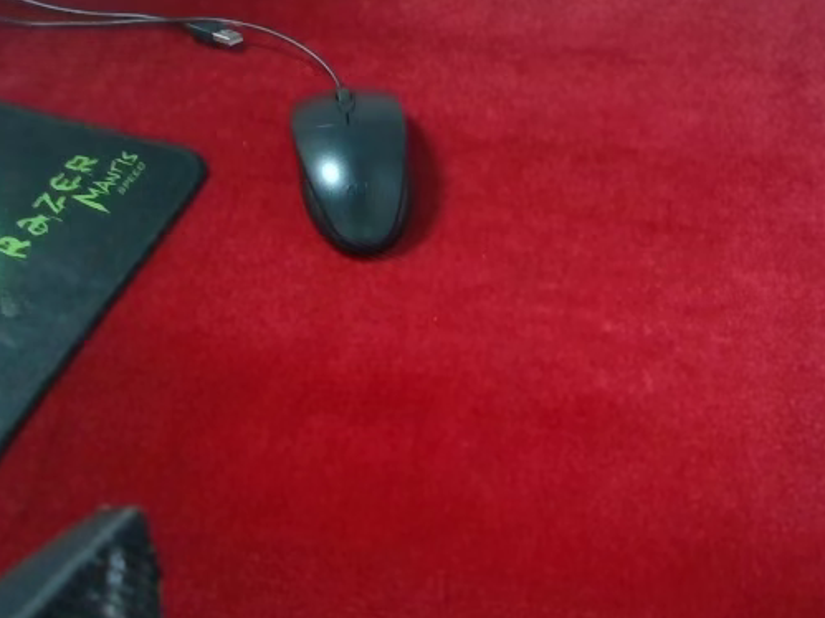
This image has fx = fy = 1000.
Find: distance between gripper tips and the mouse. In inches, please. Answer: 15.4
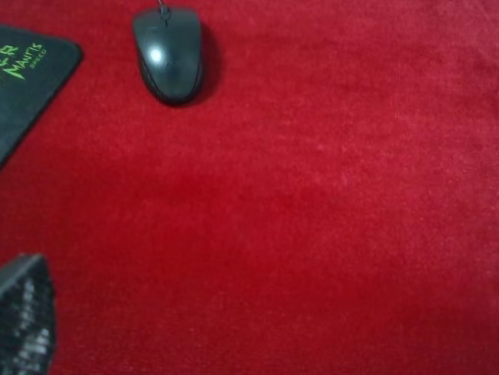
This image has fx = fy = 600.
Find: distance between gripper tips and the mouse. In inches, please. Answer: 15.4
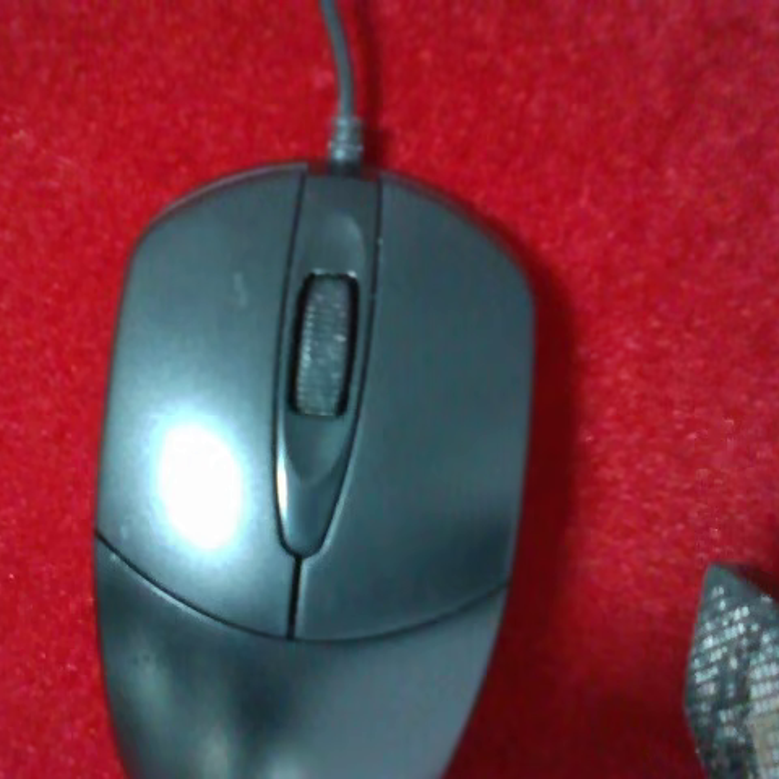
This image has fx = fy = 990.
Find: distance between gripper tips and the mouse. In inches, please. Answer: 1.3
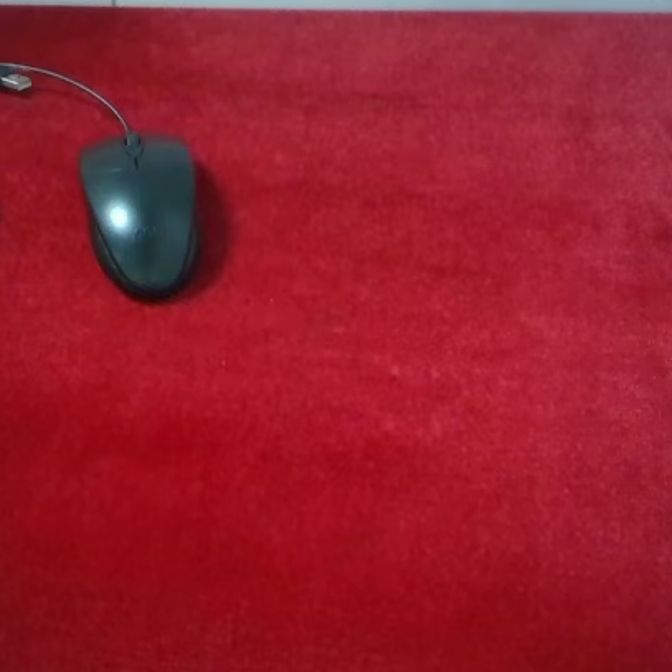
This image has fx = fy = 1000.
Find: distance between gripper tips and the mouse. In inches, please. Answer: 15.4
